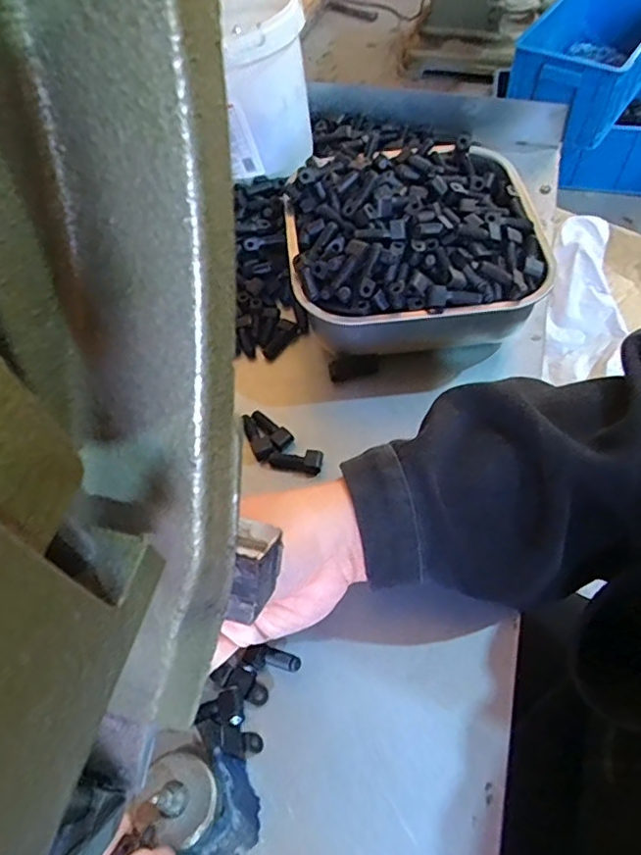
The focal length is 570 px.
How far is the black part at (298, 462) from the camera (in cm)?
38.1
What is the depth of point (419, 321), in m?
0.392
